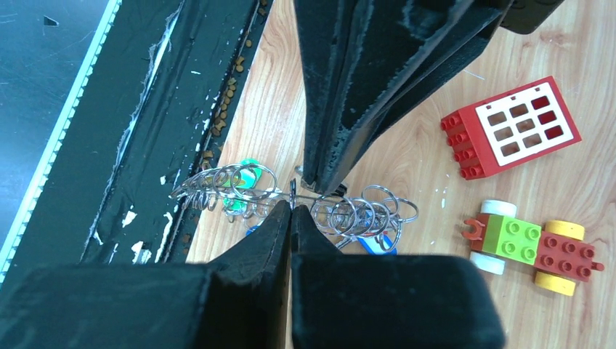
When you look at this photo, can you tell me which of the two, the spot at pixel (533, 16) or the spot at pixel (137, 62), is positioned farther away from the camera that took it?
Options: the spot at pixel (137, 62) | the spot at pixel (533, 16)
the spot at pixel (137, 62)
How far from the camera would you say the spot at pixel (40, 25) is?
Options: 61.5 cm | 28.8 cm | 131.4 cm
28.8 cm
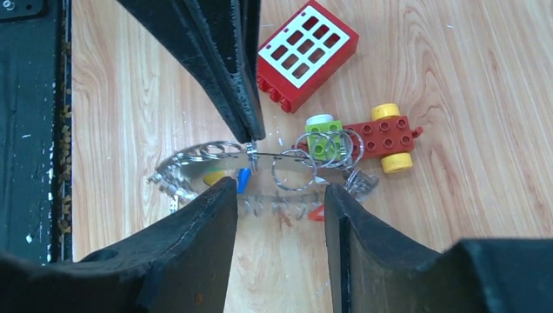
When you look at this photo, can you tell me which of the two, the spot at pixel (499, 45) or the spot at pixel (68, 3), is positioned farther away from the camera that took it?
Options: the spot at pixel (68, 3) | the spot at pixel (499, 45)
the spot at pixel (68, 3)
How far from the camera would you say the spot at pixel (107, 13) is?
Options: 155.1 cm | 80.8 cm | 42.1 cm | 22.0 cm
42.1 cm
